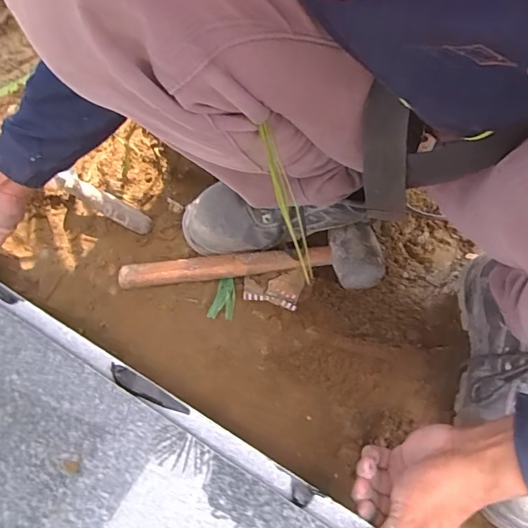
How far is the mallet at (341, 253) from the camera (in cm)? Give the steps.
Opposite edges: (120, 287), (378, 241)
True size ≈ 33.6 cm
Size in pixels = √((378 - 120)² + (287 - 241)²) = 262 px
Focal length ≈ 420 px
Depth = focal length × true size / size in pixels = 420 × 33.6 / 262 = 53.9 cm
